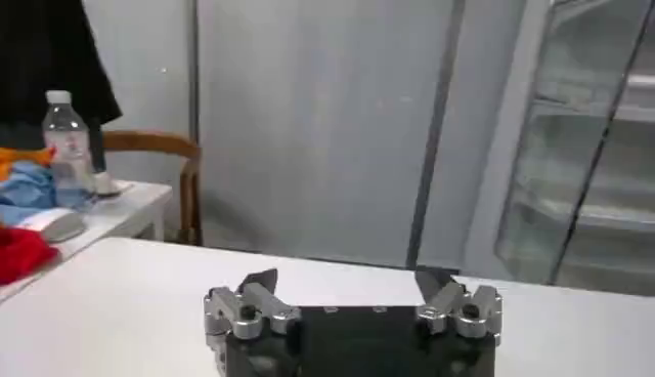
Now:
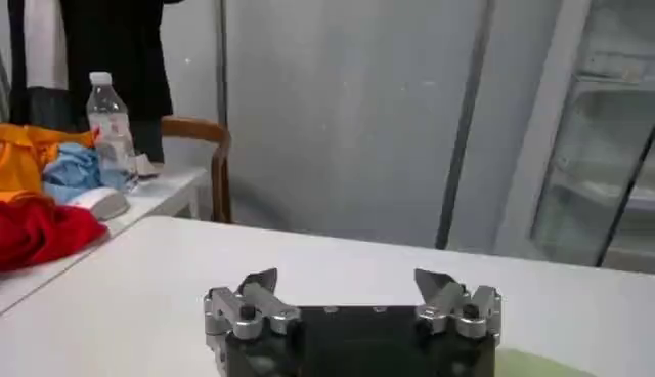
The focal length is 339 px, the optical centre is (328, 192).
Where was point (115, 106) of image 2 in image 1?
[74, 124]
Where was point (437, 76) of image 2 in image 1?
[406, 96]
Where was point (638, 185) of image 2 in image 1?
[586, 203]
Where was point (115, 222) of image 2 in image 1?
[68, 245]
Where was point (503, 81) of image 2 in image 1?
[468, 102]
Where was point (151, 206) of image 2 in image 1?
[111, 226]
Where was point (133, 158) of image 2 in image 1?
[93, 176]
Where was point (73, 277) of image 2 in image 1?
[15, 305]
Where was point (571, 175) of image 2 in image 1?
[530, 193]
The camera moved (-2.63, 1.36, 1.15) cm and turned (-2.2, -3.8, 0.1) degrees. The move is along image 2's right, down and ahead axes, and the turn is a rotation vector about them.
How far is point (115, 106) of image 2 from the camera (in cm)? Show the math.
Same point in image 1: (74, 124)
Lens distortion: small
With the camera's turn undone = (74, 124) rotated by (2.2, 3.8, -0.1) degrees = (105, 114)
Disparity in x = 105 − 115 = -10 px
Pixels from centre = 105 − 328 = -223 px
Depth = (focal length × move right − pixels from centre × move ahead) / disparity = (339 × (-2.63) − (-223) × 1.15) / (-10) = (-891.57 − (-256.45)) / (-10) = -635.12 / (-10) = 63.5 cm
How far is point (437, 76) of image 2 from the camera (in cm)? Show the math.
Same point in image 1: (406, 96)
Lens distortion: small
With the camera's turn undone = (406, 96) rotated by (2.2, 3.8, -0.1) degrees = (431, 80)
Disparity in x = 431 − 437 = -6 px, too small to triangulate
Depth by eye ≈ 163.4 cm
